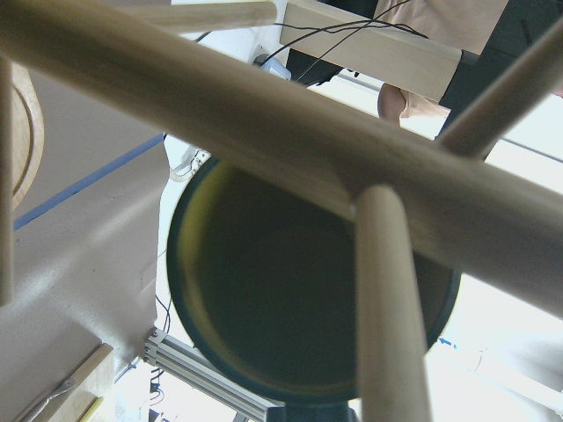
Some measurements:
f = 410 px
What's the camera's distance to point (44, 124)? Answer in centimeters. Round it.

Around 30 centimeters.

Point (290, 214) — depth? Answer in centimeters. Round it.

It's roughly 16 centimeters from the lens.

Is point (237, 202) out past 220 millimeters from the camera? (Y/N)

N

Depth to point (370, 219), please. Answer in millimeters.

I'd estimate 81 millimeters.

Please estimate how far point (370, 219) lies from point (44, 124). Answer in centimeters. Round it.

I get 30 centimeters.

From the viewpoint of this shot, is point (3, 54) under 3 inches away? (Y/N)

N

